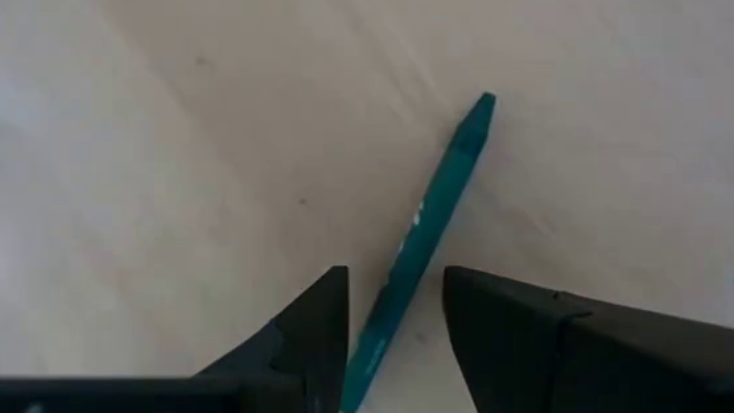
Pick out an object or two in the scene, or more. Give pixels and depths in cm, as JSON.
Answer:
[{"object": "green crayon", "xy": [421, 242], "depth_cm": 11.2}]

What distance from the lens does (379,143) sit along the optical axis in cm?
11.2

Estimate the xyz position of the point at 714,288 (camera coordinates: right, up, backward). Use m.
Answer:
(0.083, -0.019, -0.100)

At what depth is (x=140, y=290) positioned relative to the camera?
0.13 meters

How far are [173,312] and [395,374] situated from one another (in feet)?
0.23

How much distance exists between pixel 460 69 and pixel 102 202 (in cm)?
11.4

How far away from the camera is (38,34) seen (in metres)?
0.13

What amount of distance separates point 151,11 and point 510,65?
0.10 m

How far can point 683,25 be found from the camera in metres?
0.10

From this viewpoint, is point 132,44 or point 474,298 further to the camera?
point 132,44

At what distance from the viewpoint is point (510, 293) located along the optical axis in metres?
0.08

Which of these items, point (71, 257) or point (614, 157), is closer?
point (614, 157)

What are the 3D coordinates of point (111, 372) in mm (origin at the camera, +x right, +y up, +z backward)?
(-84, -55, -138)

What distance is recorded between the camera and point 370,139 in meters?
0.11

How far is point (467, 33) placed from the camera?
10.5 centimetres

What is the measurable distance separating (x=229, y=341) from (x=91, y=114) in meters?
0.08

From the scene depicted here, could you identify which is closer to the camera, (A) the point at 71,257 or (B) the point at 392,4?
(B) the point at 392,4

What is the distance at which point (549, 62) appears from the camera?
0.333 feet
